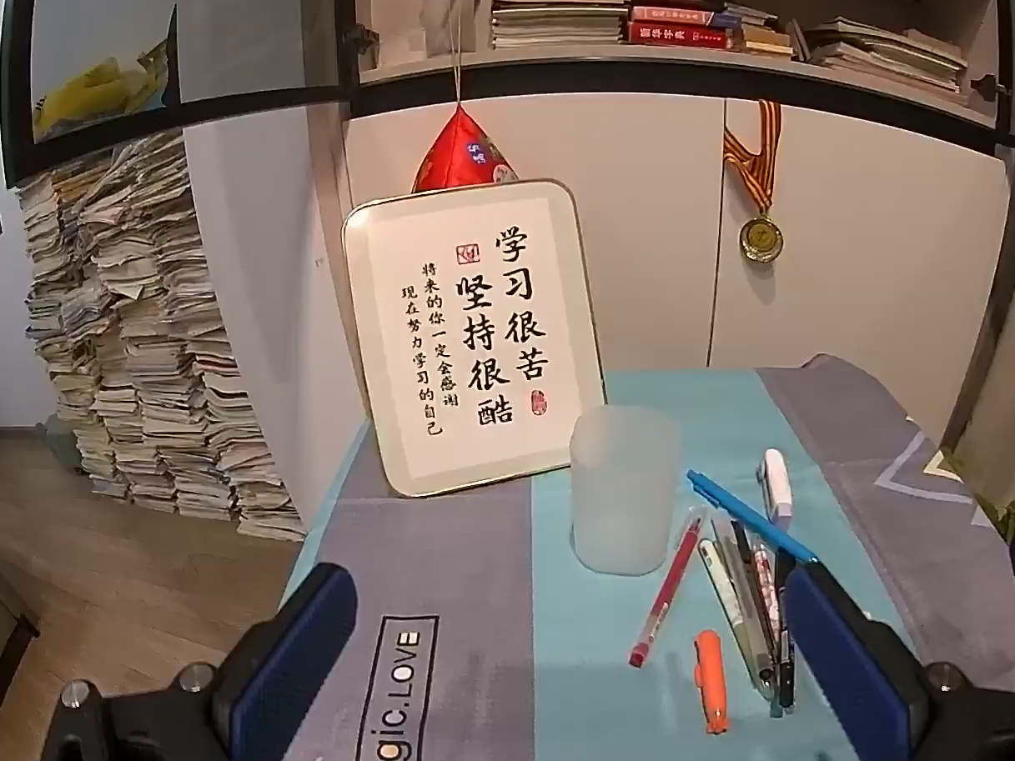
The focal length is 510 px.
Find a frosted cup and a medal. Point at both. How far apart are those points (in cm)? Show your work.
Frosted cup: pixel (622, 451), depth ≈ 33.2 cm
Medal: pixel (761, 237), depth ≈ 64.2 cm
Gap across the image ≈ 35.5 cm
Depth gap = 64.2 - 33.2 = 31.0 cm
Straight-line distance = √(gap across the image² + depth gap²) = √(35.5² + 31.0²) = 47.1 cm
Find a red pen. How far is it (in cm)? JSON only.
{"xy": [678, 568], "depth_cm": 33.5}
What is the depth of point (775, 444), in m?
0.449
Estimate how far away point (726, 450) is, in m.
0.446
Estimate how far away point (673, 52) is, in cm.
52.9
